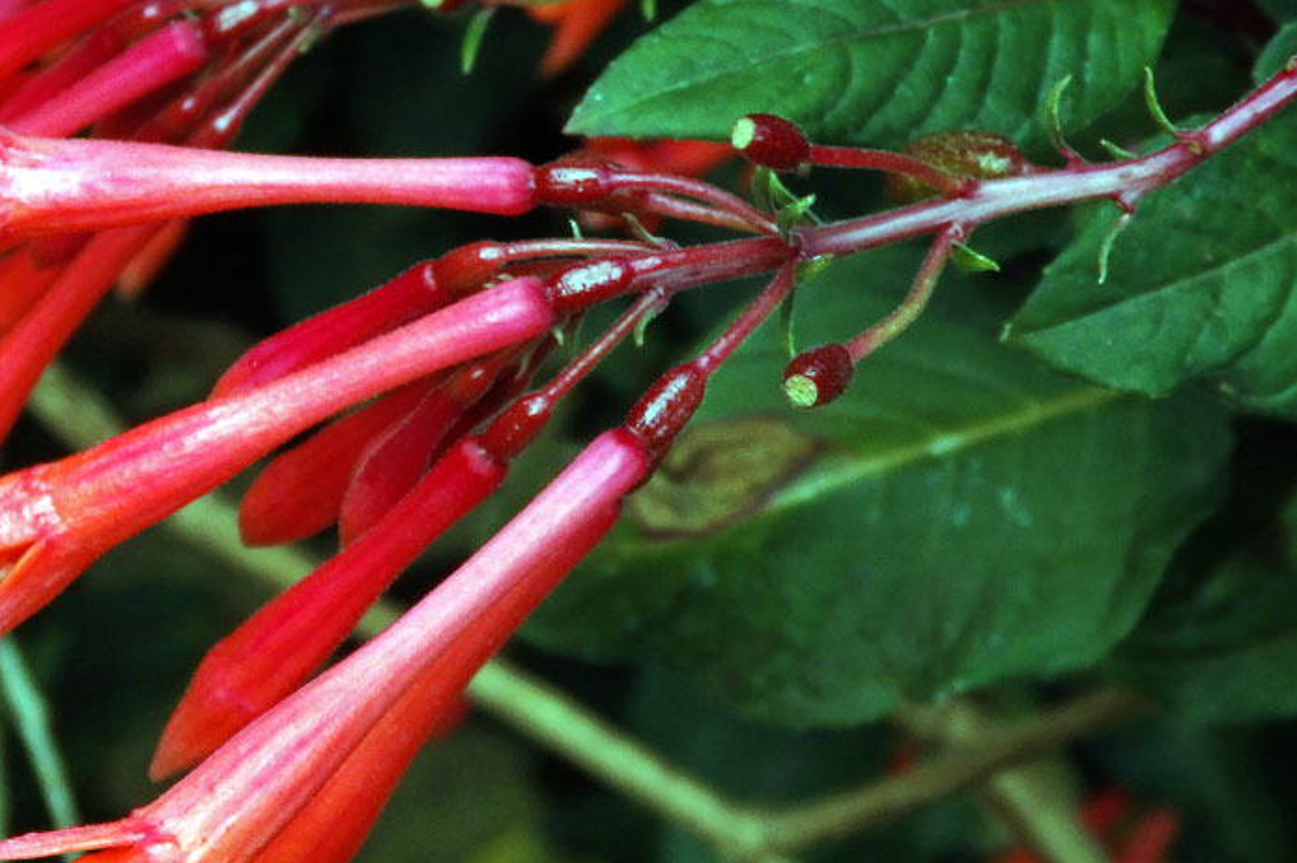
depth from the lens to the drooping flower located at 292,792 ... 5.9 inches
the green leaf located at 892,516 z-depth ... 7.9 inches
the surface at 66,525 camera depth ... 5.9 inches
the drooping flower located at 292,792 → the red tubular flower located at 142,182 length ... 1.5 inches
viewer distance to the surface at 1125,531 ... 7.9 inches
